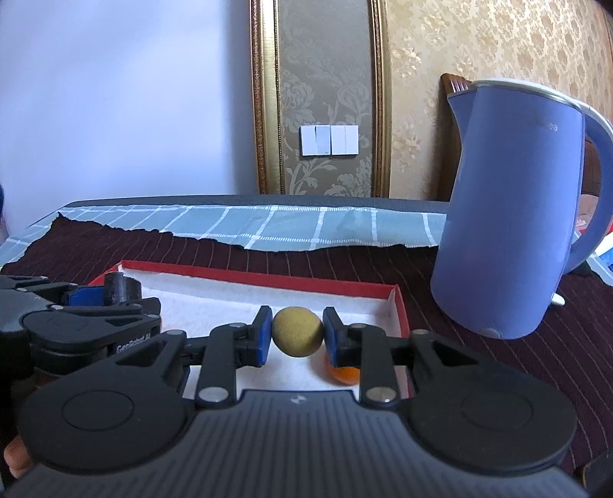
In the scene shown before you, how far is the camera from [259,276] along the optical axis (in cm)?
27.6

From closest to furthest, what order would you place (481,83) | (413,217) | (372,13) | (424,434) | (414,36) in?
1. (424,434)
2. (481,83)
3. (413,217)
4. (372,13)
5. (414,36)

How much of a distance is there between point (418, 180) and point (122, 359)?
1.038m

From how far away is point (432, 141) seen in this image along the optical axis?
89.2cm

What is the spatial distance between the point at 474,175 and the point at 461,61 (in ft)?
3.099

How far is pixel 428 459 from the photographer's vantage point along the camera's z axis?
3.6cm

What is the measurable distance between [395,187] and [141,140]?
0.889 meters

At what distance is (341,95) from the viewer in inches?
29.86

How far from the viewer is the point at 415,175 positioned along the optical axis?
0.939m

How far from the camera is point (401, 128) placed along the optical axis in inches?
34.04

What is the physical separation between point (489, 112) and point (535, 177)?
0.065m

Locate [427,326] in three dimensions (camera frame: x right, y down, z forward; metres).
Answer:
(0.126, 0.080, 0.247)

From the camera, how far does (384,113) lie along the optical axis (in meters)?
0.784

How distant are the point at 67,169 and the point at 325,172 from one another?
3.171ft

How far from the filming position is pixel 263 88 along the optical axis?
2.323 feet

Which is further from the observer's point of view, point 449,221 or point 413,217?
point 413,217

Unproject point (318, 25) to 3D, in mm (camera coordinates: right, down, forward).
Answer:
(63, -638, 660)

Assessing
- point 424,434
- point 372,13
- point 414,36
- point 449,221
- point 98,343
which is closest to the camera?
point 424,434

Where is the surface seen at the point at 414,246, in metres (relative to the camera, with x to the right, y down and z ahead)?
(0.171, 0.006, 0.393)

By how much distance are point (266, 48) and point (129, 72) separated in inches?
19.03

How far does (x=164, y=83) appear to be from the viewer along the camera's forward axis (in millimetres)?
753

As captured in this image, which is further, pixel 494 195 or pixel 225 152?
pixel 225 152

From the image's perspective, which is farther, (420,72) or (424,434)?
(420,72)
